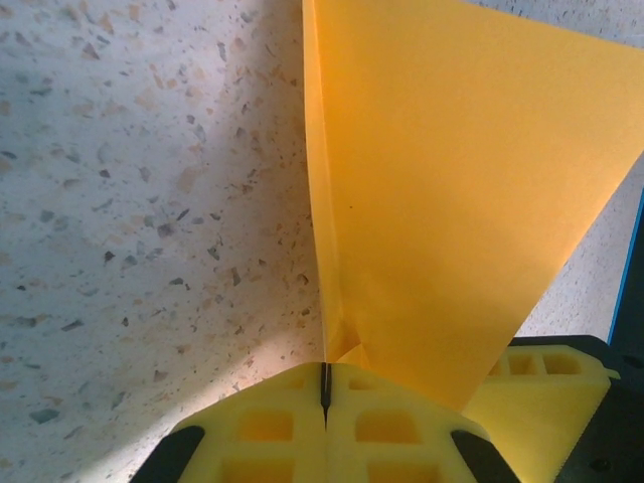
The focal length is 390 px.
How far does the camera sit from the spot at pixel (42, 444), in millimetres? ~73 mm
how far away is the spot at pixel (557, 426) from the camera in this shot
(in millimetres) ~123 mm
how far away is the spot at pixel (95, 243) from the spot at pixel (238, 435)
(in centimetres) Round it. ~4 cm
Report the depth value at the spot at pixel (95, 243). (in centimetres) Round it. ~7 cm
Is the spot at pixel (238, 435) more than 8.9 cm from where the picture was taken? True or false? False
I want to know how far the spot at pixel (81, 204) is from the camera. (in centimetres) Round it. ~7 cm
